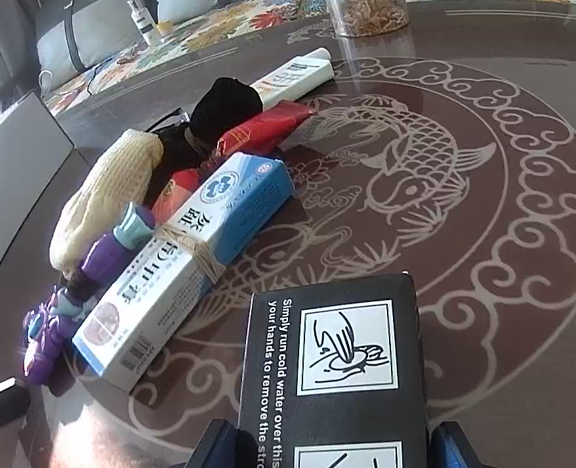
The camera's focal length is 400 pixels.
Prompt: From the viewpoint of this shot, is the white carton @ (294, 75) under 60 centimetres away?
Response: yes

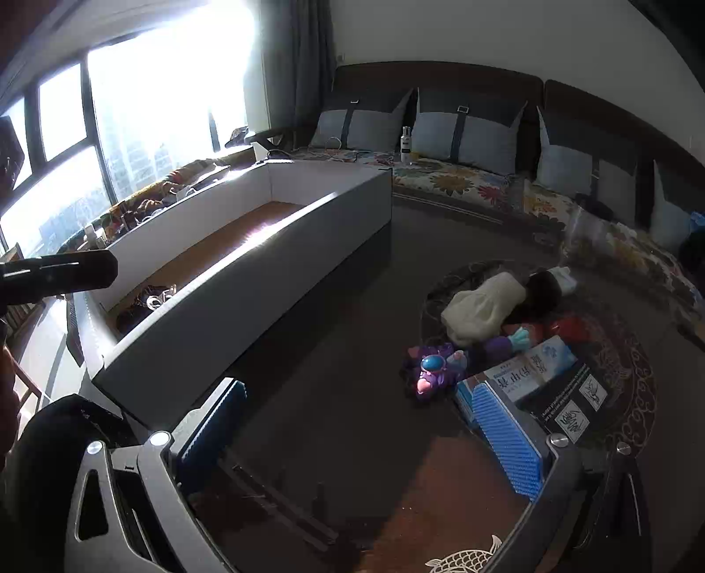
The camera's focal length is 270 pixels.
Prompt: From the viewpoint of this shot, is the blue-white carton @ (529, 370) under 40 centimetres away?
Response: yes

